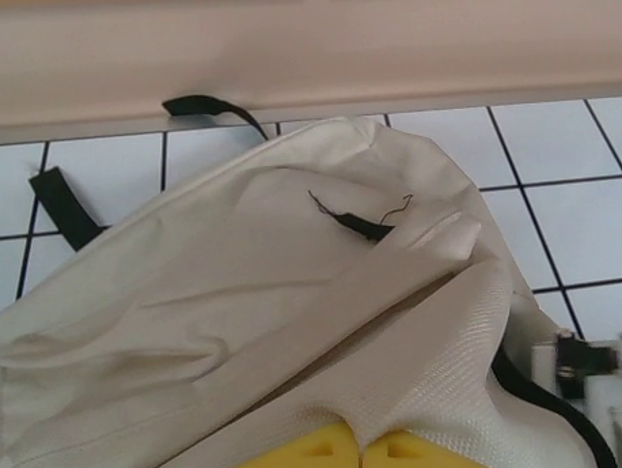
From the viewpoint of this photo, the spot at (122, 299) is 37.1 cm away.
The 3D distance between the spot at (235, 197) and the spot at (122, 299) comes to 10.7 cm.
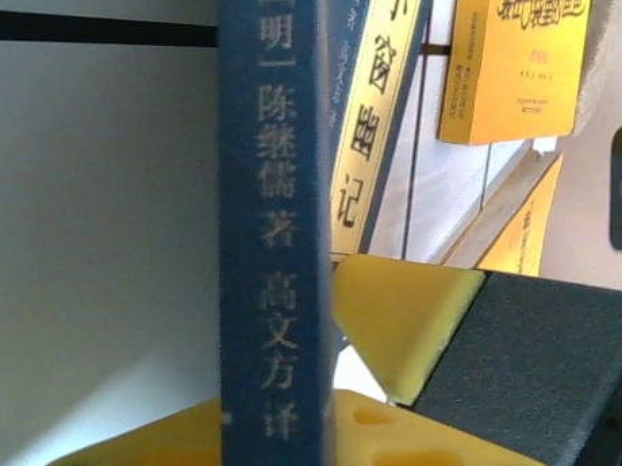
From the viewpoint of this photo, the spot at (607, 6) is 31.7 cm away.
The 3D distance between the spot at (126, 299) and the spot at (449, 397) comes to 6.9 cm.
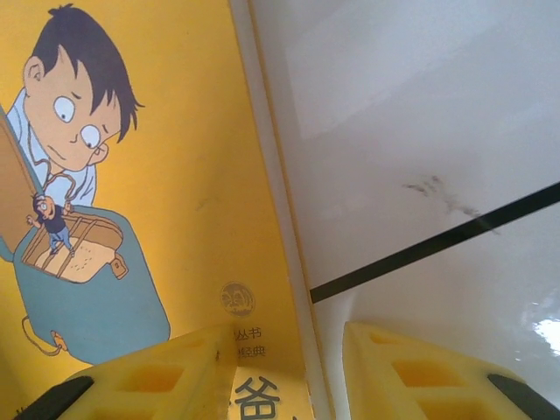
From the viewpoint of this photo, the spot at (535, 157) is 7.4 cm away.
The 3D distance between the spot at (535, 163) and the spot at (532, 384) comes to 5.3 cm.
